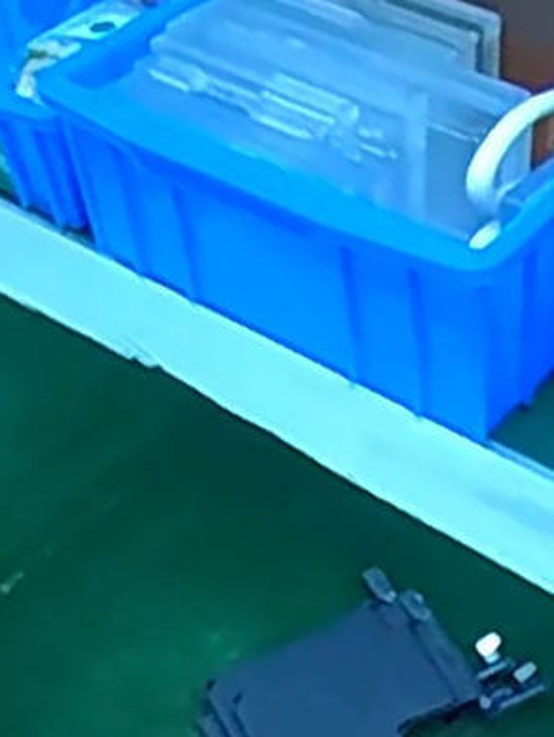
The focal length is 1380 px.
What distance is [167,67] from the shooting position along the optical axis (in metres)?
0.519

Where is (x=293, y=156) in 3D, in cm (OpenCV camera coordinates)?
(0.6, -7.2, 46.7)

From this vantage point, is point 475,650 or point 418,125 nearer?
point 475,650

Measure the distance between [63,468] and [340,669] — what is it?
13.3 centimetres

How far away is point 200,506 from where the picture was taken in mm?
448

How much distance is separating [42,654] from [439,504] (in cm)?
13.0

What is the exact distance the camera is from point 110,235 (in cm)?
55.2

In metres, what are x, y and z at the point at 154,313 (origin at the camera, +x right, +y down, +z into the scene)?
(-0.046, -0.021, 0.520)

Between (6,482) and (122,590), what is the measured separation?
0.064 m

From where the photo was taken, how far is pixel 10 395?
499 mm

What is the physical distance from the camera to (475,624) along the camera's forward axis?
0.390m

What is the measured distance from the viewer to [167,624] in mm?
415

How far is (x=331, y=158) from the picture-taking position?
475mm

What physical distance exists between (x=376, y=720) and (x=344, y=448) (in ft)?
0.370

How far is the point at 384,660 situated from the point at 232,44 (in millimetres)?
247

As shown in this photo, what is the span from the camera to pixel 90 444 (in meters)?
0.477

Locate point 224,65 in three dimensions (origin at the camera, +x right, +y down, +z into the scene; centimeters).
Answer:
(-1.9, -11.4, 51.7)

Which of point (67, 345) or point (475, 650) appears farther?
point (67, 345)

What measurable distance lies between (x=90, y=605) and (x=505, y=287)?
0.161m

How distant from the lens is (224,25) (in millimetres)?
523
